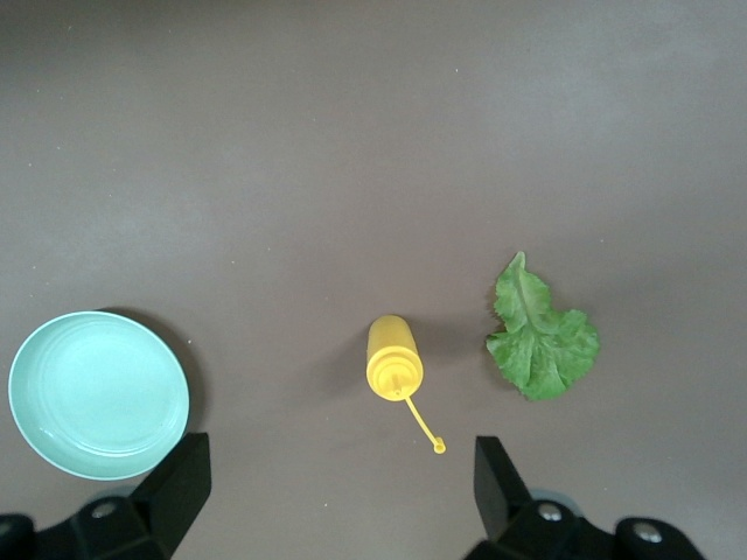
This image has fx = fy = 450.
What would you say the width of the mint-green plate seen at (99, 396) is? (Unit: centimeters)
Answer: roughly 19.9 centimeters
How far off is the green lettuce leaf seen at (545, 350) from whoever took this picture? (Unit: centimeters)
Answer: Approximately 51.3 centimeters.
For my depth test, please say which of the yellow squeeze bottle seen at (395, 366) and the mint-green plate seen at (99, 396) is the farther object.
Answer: The mint-green plate is the farther one.
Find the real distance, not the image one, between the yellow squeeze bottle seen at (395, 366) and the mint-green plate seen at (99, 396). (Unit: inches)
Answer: Estimated: 14.7 inches.
